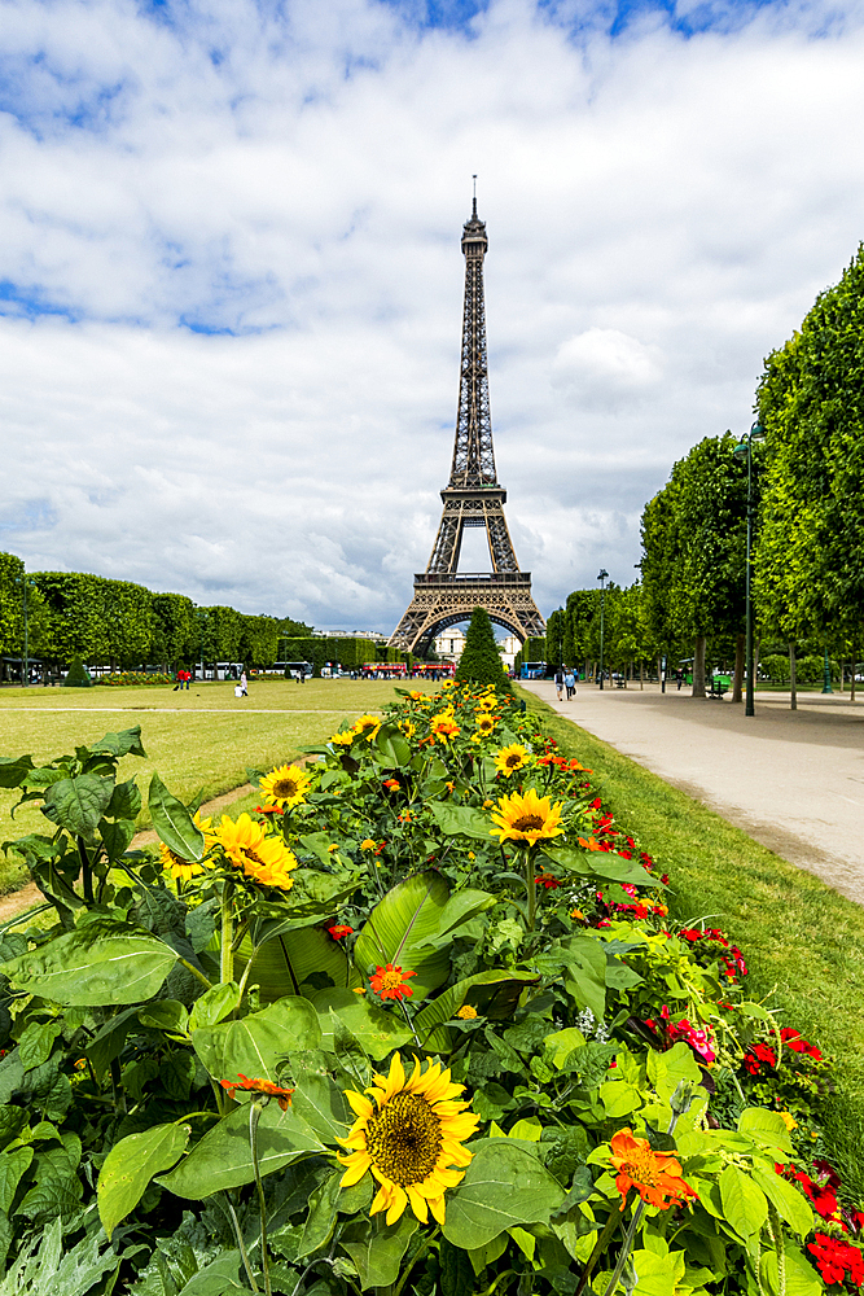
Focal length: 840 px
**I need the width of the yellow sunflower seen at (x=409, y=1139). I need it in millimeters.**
134 millimeters

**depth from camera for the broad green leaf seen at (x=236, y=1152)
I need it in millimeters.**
889 millimeters

